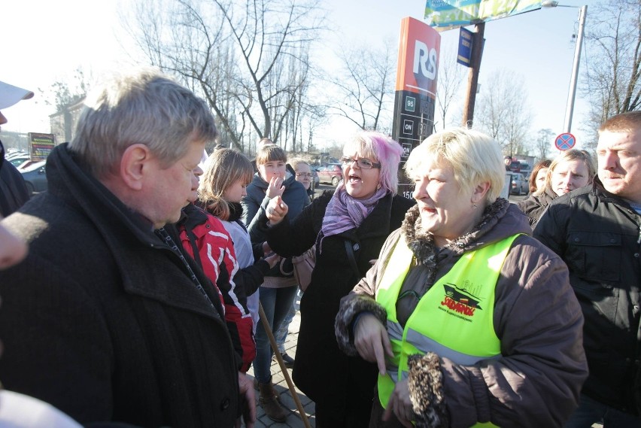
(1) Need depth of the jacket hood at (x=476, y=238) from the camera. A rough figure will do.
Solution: 1.0 meters
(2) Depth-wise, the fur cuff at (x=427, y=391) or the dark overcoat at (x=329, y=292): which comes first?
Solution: the fur cuff
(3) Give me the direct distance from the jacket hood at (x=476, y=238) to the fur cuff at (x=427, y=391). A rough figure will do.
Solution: 0.4 meters
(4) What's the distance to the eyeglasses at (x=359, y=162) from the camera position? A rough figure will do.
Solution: 1.6 meters
